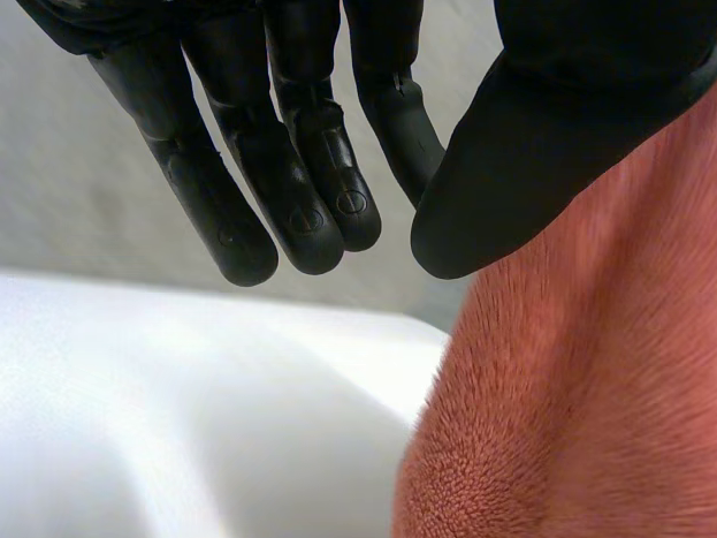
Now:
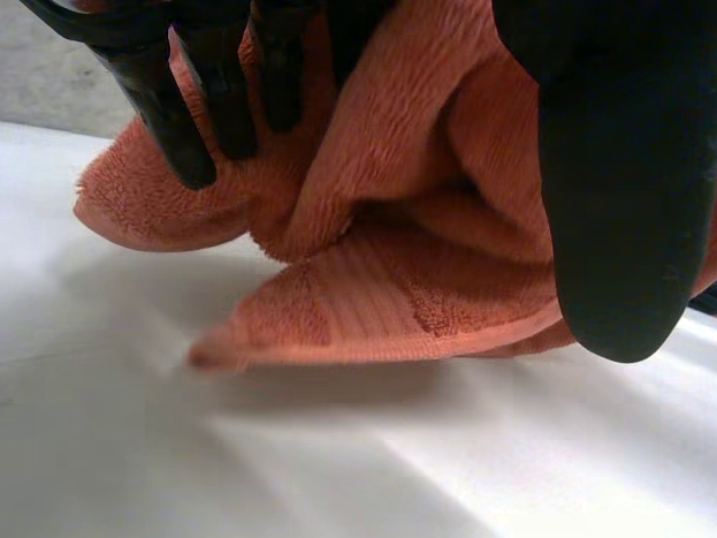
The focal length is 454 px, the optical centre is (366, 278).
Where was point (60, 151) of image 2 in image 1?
[202, 316]
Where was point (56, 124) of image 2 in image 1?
[198, 286]
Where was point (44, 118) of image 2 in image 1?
[190, 281]
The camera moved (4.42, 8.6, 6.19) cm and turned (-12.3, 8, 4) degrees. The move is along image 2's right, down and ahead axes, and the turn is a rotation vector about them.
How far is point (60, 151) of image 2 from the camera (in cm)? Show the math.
Same point in image 1: (202, 316)
Lens distortion: small
Without the rotation = (202, 316) rotated by (12.3, -8, -4) degrees = (125, 232)
Disparity in y = 232 - 151 = 81 px
Pixels from centre = 232 - 278 = -46 px
Depth = (focal length * move down - pixels from centre * move ahead) / disparity = (454 * 8.6 - (-46) * 6.19) / 81 = (3904.4 - (-284.74)) / 81 = 4189.14 / 81 = 51.7 cm
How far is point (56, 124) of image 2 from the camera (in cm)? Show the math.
Same point in image 1: (198, 286)
Lens distortion: small
Without the rotation = (198, 286) rotated by (12.3, -8, -4) degrees = (115, 200)
Disparity in y = 200 - 124 = 76 px
Pixels from centre = 200 - 278 = -78 px
Depth = (focal length * move down - pixels from centre * move ahead) / disparity = (454 * 8.6 - (-78) * 6.19) / 76 = (3904.4 - (-482.82)) / 76 = 4387.22 / 76 = 57.7 cm
